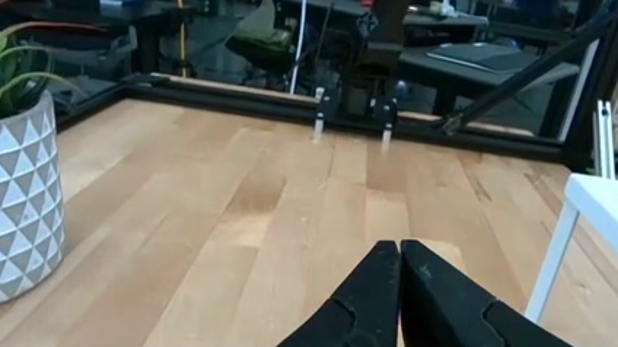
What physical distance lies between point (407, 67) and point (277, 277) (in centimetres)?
84.3

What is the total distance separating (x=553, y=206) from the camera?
587 millimetres

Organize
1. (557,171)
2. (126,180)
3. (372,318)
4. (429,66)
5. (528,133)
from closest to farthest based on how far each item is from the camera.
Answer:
(372,318) < (126,180) < (557,171) < (528,133) < (429,66)

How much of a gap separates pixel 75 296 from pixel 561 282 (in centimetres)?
41.4

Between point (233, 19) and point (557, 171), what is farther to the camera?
point (233, 19)

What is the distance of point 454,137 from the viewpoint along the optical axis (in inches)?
29.70

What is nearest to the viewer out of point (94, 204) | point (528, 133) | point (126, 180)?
point (94, 204)

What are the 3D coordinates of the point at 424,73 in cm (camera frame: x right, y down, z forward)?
(27.6, -23.6, 110.0)

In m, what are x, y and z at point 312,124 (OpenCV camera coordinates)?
(0.008, -0.079, 0.773)

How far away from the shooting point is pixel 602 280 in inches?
17.24

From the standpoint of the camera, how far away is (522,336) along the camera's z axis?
0.06 metres

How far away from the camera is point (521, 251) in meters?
0.47

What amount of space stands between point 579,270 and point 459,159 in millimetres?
290

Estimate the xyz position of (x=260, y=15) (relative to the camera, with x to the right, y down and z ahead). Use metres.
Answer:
(-0.304, -1.008, 3.057)

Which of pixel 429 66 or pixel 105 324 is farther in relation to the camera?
pixel 429 66

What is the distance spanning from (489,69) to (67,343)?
1.00m

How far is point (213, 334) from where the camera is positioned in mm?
327

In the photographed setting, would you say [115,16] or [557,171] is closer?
[557,171]

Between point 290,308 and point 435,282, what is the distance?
11.54 inches

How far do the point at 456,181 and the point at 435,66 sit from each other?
21.32 inches

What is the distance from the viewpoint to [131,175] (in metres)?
0.53

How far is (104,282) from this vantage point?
1.198 feet

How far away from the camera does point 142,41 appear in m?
2.20
